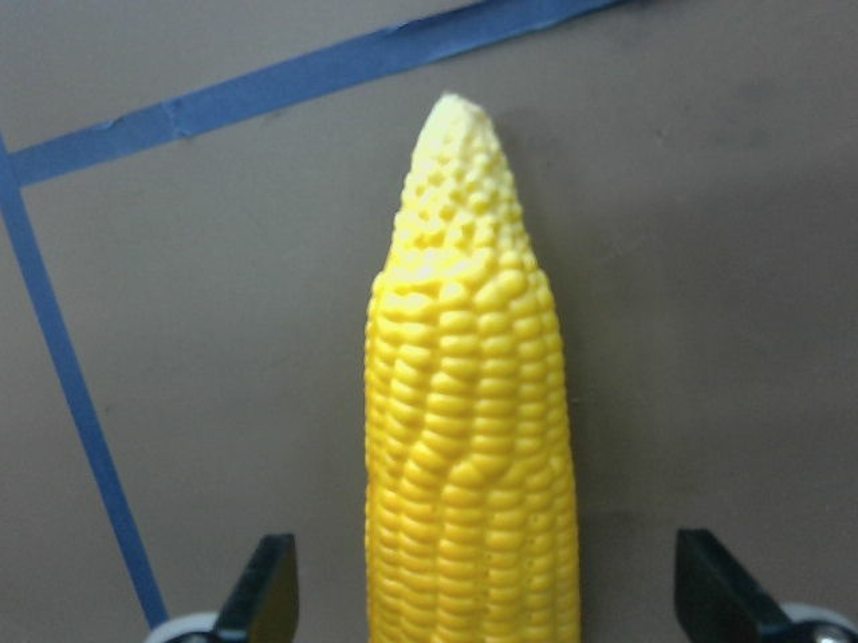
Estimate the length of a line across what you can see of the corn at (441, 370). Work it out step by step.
Actual size ~ 4.1 cm
Opposite edges: (364, 373), (564, 367)
Apparent size = sqrt((564 - 364)**2 + (373 - 367)**2) = 200 px
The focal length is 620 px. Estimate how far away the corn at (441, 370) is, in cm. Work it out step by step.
Depth = focal length * actual size / apparent size = 620 * 4.1 / 200 = 12.7 cm
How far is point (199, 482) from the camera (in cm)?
19.1
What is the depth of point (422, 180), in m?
0.121
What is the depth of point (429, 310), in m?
0.115
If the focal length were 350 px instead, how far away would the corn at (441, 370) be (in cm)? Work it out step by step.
Depth = focal length * actual size / apparent size = 350 * 4.1 / 200 = 7.2 cm
